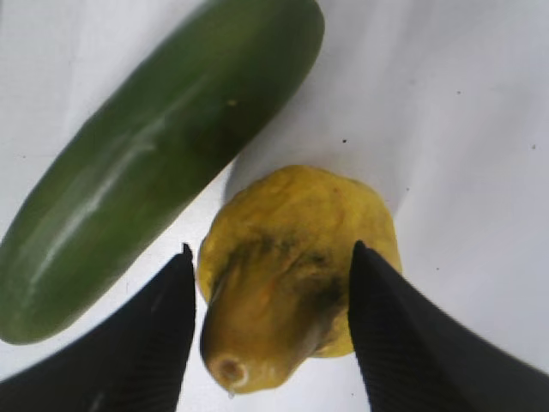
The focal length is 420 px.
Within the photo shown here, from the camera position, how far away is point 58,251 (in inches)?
5.46

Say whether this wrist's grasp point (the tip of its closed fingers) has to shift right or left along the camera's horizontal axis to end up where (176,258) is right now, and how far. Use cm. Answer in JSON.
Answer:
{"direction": "left", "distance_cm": 2.6}

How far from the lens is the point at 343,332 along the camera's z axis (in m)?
0.127

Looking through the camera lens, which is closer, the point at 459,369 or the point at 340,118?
the point at 459,369

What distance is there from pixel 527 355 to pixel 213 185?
0.168 meters

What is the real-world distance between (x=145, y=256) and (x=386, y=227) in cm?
10.6

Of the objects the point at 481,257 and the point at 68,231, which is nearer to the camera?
the point at 68,231

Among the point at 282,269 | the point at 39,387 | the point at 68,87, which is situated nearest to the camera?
the point at 39,387

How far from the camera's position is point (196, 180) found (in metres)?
0.139

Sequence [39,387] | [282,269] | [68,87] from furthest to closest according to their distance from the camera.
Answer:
[68,87] > [282,269] > [39,387]

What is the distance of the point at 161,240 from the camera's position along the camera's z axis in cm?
18.3

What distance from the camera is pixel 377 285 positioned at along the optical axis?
97 mm

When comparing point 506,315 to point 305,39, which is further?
point 506,315

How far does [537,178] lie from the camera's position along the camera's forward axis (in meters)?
0.171

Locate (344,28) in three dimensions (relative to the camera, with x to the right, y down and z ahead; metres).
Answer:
(0.025, -0.058, 0.153)

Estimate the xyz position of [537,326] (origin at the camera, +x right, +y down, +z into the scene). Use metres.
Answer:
(0.120, 0.063, 0.195)

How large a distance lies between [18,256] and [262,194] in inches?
3.32

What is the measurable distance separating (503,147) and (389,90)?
0.168 feet

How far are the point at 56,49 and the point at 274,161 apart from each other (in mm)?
91

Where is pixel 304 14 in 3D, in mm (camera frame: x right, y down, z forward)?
(8, -51, 124)

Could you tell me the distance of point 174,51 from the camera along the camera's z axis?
0.123 meters

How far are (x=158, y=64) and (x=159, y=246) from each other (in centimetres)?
8.8

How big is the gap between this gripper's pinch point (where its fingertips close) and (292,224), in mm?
17

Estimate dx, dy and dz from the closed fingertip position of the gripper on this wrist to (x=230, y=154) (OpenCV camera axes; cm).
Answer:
(-1.4, -3.7, 1.9)

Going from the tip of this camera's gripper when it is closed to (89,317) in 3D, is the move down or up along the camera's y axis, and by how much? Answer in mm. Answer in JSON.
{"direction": "down", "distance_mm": 34}

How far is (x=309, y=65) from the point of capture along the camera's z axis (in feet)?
0.443

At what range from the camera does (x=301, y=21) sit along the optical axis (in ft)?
0.406
